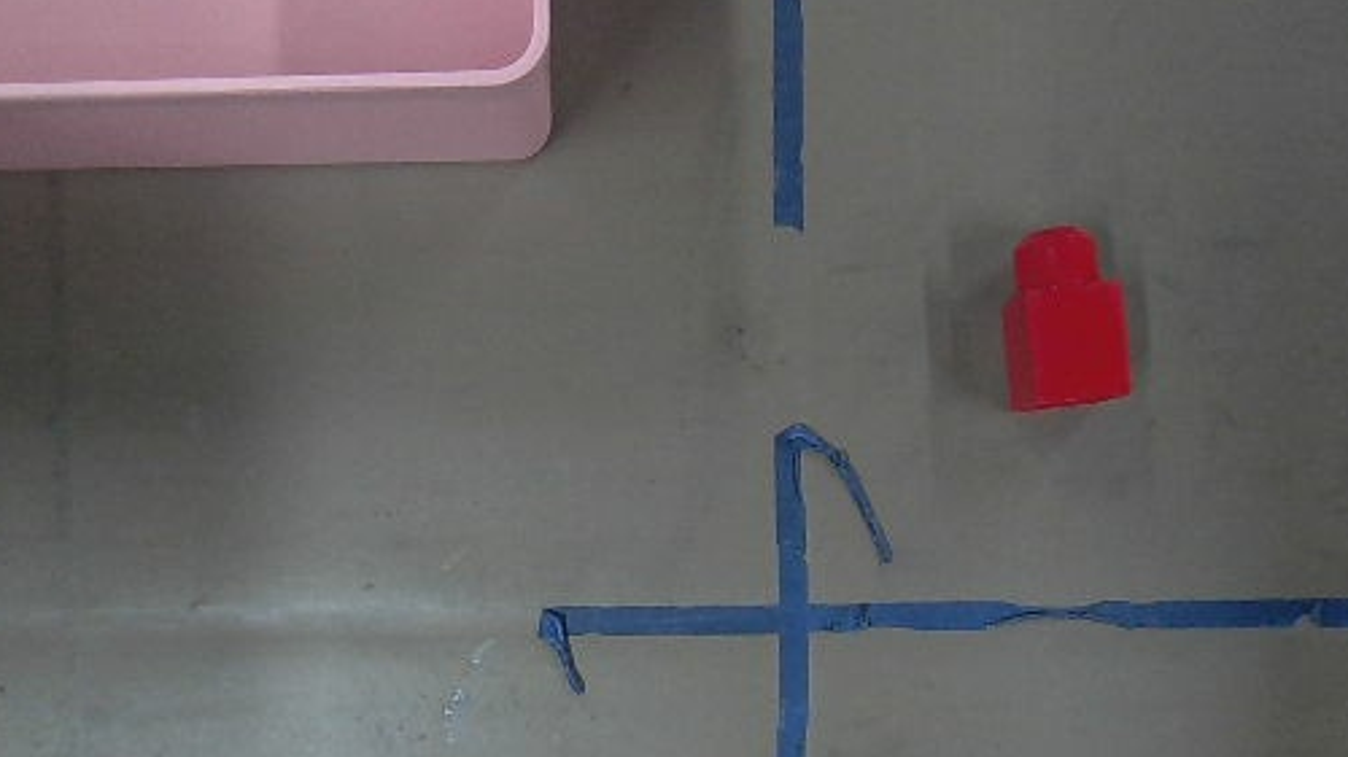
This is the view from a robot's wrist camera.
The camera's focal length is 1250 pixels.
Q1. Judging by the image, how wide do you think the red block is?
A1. I'd say 1.5 inches.

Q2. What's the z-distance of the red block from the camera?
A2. Maybe 15.8 inches.

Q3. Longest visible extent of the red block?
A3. Maybe 2.3 inches.

